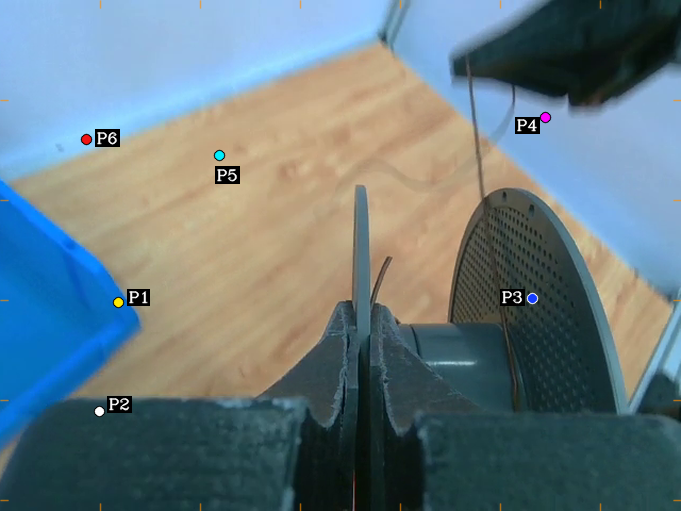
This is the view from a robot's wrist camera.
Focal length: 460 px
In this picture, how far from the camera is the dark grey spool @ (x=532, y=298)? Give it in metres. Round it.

The range from the camera to the dark grey spool @ (x=532, y=298) is 0.16 m.

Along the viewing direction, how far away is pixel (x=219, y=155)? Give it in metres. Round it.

Along the camera's viewing axis, pixel (x=219, y=155) is 0.63 m out.

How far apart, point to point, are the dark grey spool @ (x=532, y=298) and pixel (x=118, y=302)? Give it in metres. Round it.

Going straight from the dark grey spool @ (x=532, y=298) to pixel (x=118, y=302) covers 0.37 m.

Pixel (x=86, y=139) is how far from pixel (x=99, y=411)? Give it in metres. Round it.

Pixel (x=99, y=411) and pixel (x=86, y=139) sit about 0.66 m from each other.

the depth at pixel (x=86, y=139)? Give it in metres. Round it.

From the lens, pixel (x=86, y=139) is about 0.60 m away.

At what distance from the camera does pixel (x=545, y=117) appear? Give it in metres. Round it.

The distance between the lens and pixel (x=545, y=117) is 0.79 m.

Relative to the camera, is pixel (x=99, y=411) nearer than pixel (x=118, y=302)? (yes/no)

Yes

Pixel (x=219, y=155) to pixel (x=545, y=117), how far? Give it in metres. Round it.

The segment joining pixel (x=219, y=155) and pixel (x=545, y=117) has a length of 0.55 m.

